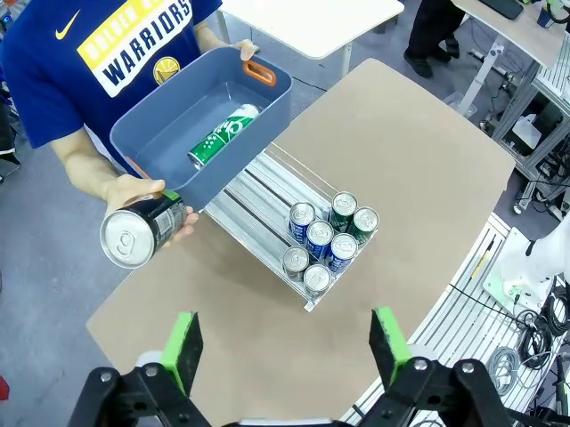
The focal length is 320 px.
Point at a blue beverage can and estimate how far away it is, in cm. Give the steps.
Position in the image: (319, 231)
Edges: (306, 235), (329, 243)
Apparent size = √((329 - 306)² + (243 - 235)²) = 24 px
Physical size ≈ 4.6 cm
Depth = focal length · physical size / apparent size = 320 · 4.6 / 24 = 61.3 cm
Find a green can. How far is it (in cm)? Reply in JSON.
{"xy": [232, 122], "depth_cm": 56.2}
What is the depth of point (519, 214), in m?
1.677
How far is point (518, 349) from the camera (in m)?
0.736
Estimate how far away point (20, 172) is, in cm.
192.6
